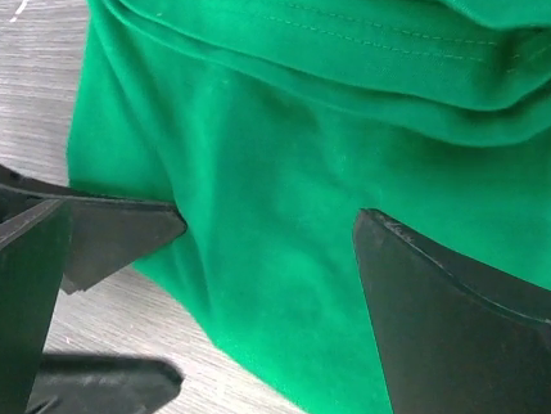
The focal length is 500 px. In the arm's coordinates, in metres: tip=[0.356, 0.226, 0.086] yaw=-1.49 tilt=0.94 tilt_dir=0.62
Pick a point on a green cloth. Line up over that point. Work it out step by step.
Green cloth: at (333, 35)
Going straight down, the gripper lands at: (288, 194)
Gap right in the picture ≈ 0.023 m
Gap up in the picture ≈ 0.055 m
Picture right, in the arm's axes = (cos(yaw), sin(yaw)) = (cos(-1.49), sin(-1.49)) = (0.081, -0.997)
Picture up, in the arm's axes = (-sin(yaw), cos(yaw)) = (0.997, 0.081)
Move = gap right × picture right + gap up × picture up = 0.023 × (0.081, -0.997) + 0.055 × (0.997, 0.081) = (0.057, -0.018) m
Target = tip + move = (0.356, 0.226) + (0.057, -0.018) = (0.413, 0.208) m
Distance to move = √(0.057² + (-0.018)²) = 0.060 m
Lined up before moving (within 0.02 m)? 0.060 ≥ 0.02, so no
